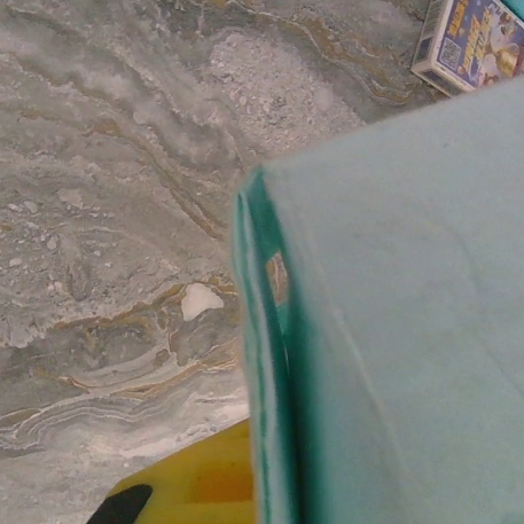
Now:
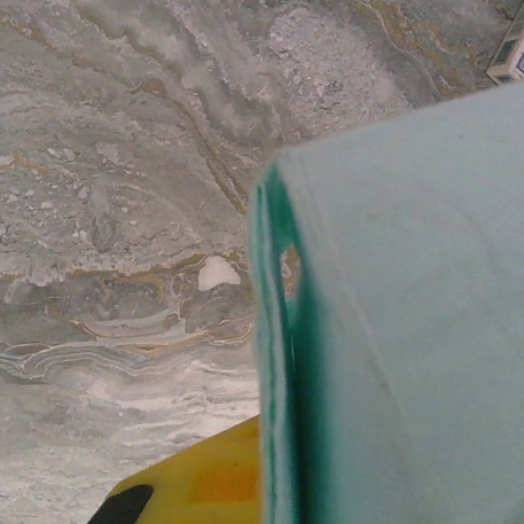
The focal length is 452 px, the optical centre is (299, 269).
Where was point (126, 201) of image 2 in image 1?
[97, 244]
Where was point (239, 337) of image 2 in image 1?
[231, 360]
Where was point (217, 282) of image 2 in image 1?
[201, 309]
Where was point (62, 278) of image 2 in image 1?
[43, 334]
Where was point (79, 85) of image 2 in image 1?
[32, 136]
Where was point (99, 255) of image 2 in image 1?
[78, 303]
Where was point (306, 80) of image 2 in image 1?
[252, 100]
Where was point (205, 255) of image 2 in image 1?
[185, 284]
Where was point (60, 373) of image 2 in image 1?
[55, 435]
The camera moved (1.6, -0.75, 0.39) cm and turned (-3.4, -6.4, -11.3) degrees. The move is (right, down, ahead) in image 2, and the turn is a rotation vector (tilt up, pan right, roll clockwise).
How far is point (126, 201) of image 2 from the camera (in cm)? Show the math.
In image 1: (97, 244)
Lens distortion: small
With the camera's turn undone = (97, 244) rotated by (3.4, 6.4, 11.3) degrees = (164, 186)
Disparity in x = 164 − 126 = 38 px
Pixels from centre = 164 − 299 = -135 px
Depth = (focal length × move right − pixels from centre × move ahead) ÷ disparity = (452 × 1.6 − (-135) × 0.39) ÷ 38 = (723.2 − (-52.65)) ÷ 38 = 775.85 ÷ 38 = 20.4 cm
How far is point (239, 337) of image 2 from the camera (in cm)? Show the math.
In image 1: (231, 360)
Lens distortion: small
With the camera's turn undone = (231, 360) rotated by (3.4, 6.4, 11.3) degrees = (269, 322)
Disparity in x = 269 − 239 = 30 px
Pixels from centre = 269 − 299 = -30 px
Depth = (focal length × move right − pixels from centre × move ahead) ÷ disparity = (452 × 1.6 − (-30) × 0.39) ÷ 30 = (723.2 − (-11.7)) ÷ 30 = 734.9 ÷ 30 = 24.5 cm
